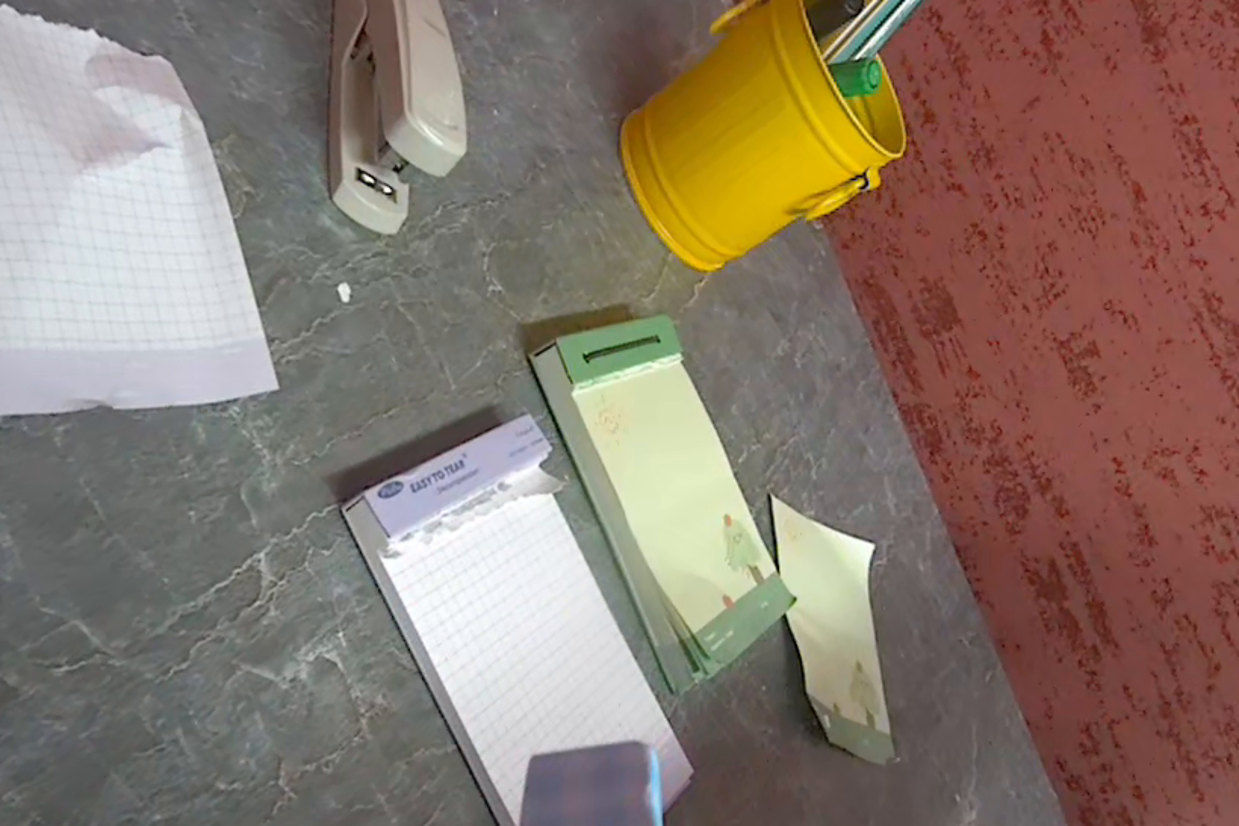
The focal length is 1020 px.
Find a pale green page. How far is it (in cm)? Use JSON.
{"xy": [687, 518], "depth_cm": 44.4}
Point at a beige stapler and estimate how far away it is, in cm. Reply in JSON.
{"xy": [395, 76], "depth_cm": 35.7}
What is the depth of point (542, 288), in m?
0.450
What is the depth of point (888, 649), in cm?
57.9
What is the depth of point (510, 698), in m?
0.347
